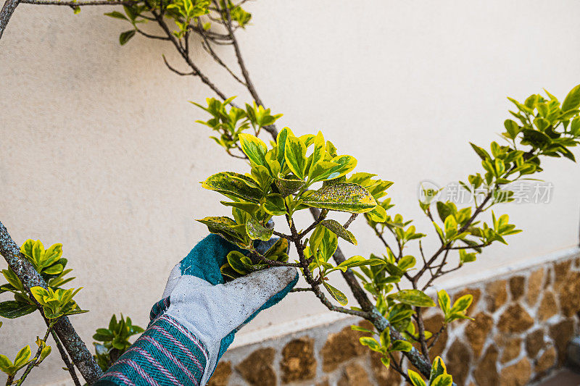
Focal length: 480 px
Prompt: Determine the distance from the leaf cluster at (114, 340) to the gardening glove at (199, 319). Measure in centimetres. Use a full sentence.
Response: The Euclidean distance from the leaf cluster at (114, 340) to the gardening glove at (199, 319) measures 20.7 centimetres.

Prompt: Determine the distance from the green leaf at (342, 198) to the striped sleeve at (159, 358). Measure in centimetres. Use a full sentence.
Response: The Euclidean distance from the green leaf at (342, 198) to the striped sleeve at (159, 358) measures 21.4 centimetres.

Prompt: Need to know how long the green leaf at (342, 198) is before moving on. Measure in centimetres. Use a full sentence.
Response: The estimate for the length of the green leaf at (342, 198) is 5.8 centimetres.

